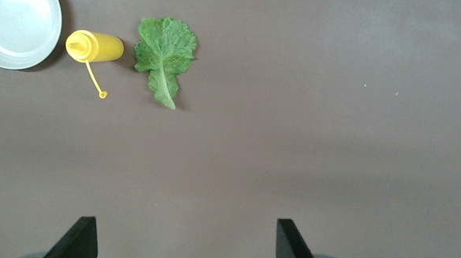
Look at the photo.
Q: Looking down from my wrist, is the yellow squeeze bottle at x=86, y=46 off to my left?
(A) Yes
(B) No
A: A
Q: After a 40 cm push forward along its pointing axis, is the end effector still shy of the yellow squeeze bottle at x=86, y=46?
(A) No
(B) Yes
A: A
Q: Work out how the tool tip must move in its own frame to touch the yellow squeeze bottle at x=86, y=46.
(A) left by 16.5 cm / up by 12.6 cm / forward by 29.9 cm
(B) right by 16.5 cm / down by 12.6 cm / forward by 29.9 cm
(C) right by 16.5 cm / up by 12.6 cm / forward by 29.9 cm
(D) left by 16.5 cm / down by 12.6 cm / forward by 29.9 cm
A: A
